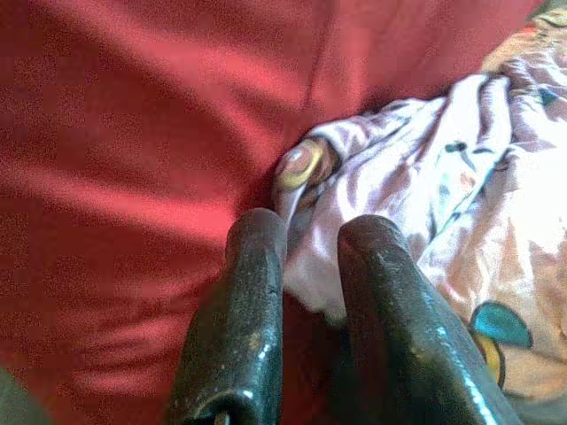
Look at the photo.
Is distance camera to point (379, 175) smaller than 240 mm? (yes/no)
no
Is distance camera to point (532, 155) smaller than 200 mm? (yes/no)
no
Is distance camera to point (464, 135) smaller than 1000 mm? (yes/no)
yes
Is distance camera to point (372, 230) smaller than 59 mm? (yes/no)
no
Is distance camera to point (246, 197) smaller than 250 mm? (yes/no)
no
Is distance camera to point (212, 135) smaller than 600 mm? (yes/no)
yes
